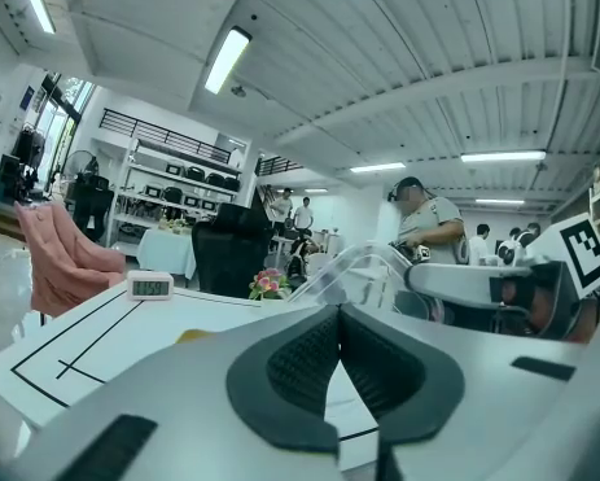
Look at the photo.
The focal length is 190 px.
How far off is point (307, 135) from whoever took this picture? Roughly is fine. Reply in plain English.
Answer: I'd estimate 11 ft.
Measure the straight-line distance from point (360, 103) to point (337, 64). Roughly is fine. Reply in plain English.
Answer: ~2 ft
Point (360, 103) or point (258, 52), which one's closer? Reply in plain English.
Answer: Point (258, 52) is nearer the lens.
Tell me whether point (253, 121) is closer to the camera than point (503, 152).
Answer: No
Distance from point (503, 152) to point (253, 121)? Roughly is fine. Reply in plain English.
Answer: Around 14 ft, point to point.
